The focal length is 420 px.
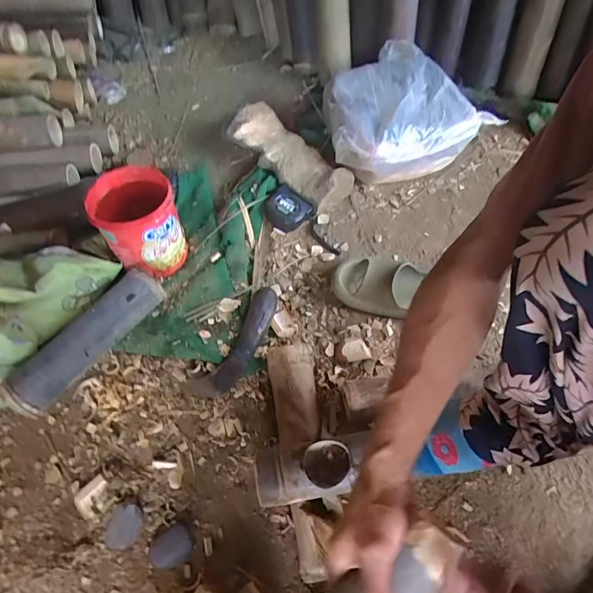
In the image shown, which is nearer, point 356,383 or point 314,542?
point 314,542

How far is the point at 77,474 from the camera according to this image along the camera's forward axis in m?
0.62

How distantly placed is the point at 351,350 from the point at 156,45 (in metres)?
1.08

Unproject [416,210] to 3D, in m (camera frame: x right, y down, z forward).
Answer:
(0.254, -0.183, 0.887)

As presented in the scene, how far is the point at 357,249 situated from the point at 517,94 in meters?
0.62

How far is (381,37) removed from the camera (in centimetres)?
107.0

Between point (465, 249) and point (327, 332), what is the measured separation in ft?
1.22

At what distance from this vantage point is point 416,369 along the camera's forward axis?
0.38 meters

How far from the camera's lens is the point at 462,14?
3.344 feet

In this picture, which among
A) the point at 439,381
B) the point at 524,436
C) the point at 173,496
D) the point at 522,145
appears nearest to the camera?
the point at 439,381

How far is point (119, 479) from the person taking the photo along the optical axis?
60.8cm

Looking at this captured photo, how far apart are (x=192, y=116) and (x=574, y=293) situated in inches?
40.51

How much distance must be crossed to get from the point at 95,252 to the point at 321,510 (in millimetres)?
560

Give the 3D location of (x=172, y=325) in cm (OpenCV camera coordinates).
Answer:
(-21.7, 5.0, 73.0)

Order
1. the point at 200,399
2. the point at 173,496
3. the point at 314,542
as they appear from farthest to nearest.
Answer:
the point at 200,399, the point at 173,496, the point at 314,542

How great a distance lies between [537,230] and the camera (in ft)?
0.78

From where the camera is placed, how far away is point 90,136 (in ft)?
3.00

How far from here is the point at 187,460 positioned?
62.9cm

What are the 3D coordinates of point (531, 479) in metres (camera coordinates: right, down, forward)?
(0.341, 0.265, 0.607)

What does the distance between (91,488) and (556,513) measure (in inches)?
26.08

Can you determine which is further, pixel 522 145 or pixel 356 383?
pixel 522 145

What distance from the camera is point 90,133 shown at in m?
0.92

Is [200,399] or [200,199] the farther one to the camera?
[200,199]
